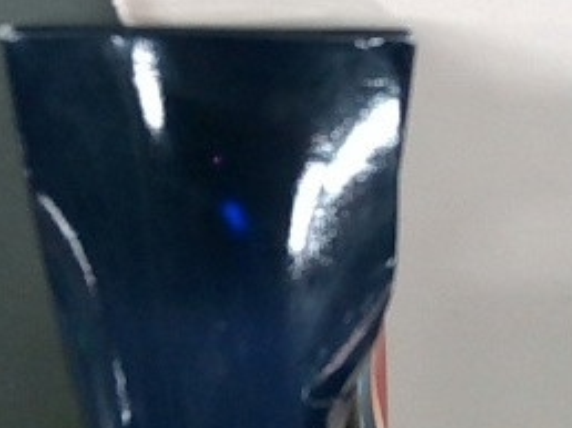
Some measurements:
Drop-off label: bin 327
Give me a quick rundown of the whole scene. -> A glossy dark blue, nearly black item with a straight top edge fills most of the view, with bright glare on its sides and a small blue spot near the middle. Behind it are a pale area on the right and a dark grey-green area on the left, and a bit of something reddish shows at the lower right.
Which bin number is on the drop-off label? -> Bin 327
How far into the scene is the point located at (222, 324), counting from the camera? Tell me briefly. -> The point located at (222, 324) sits 3.7 inches from the camera.
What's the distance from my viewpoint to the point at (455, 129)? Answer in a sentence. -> The distance between the camera and the point at (455, 129) comes out to 8.9 inches.
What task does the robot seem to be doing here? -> It isn't clear from this one frame, though the camera is very close to a shiny dark item, so it may be handling or approaching it.
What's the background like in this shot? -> It's a plain, pale off-white surface on the right and a darker grey-green area on the left.
